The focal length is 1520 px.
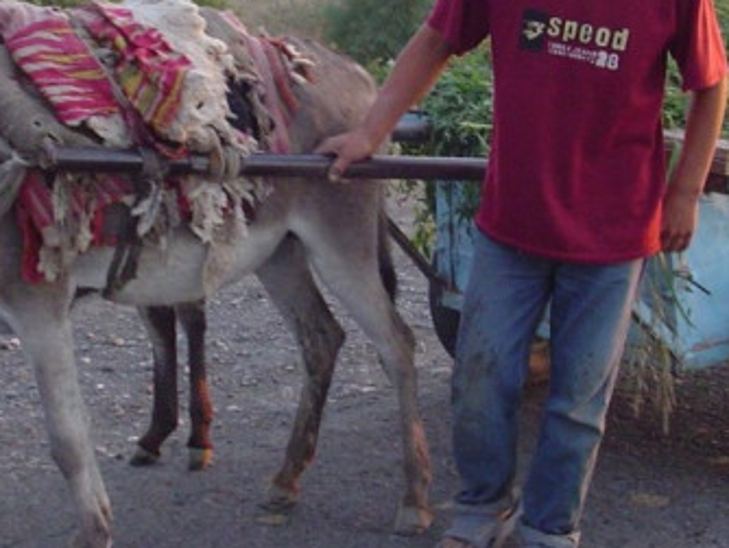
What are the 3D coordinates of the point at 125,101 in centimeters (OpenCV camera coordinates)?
(-69, -50, 436)

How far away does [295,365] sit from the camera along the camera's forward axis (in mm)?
6267

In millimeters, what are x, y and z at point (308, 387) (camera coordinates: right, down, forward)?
(-185, 375, 5075)

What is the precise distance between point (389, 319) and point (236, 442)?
2.86 feet

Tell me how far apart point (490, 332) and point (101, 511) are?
1217mm

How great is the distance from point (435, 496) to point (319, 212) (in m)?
1.05

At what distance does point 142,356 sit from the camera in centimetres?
631

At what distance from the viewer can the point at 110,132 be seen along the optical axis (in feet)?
14.1

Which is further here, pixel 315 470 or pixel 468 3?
pixel 315 470

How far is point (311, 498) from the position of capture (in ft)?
16.5

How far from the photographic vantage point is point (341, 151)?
4439 millimetres

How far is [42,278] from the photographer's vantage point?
4213 mm

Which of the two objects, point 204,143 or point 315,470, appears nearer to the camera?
point 204,143

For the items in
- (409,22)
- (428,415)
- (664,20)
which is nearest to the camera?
(664,20)

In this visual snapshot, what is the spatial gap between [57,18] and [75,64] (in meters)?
0.18

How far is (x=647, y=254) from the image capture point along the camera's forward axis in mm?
4259

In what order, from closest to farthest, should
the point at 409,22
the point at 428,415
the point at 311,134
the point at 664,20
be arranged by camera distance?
the point at 664,20 < the point at 311,134 < the point at 428,415 < the point at 409,22

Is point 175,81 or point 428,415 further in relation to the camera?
point 428,415

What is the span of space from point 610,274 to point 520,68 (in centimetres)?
62

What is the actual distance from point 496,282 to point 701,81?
31.9 inches

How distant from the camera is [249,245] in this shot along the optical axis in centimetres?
469

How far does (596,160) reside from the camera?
4156mm

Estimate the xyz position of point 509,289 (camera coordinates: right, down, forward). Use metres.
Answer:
(0.41, 0.04, 4.36)
